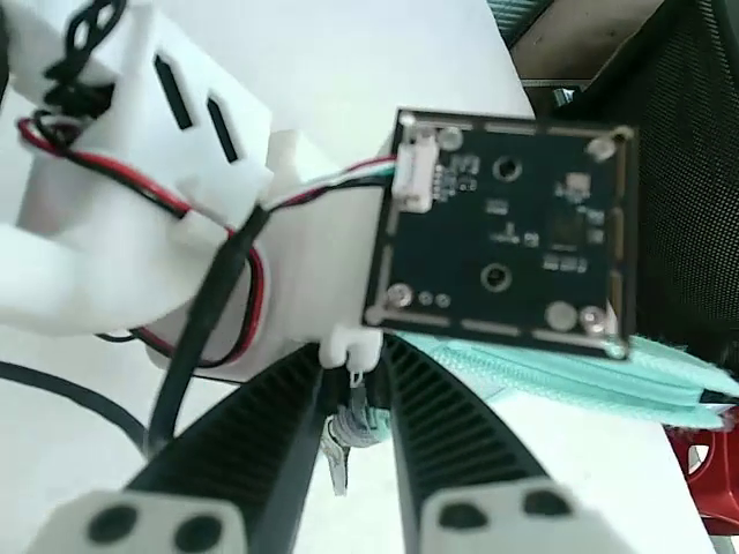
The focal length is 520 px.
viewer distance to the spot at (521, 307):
11.5 centimeters
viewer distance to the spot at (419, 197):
12.4 centimeters
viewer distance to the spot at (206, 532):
7.3 centimeters
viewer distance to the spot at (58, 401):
25.9 centimeters
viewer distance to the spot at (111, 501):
7.5 centimeters
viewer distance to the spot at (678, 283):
64.5 centimeters
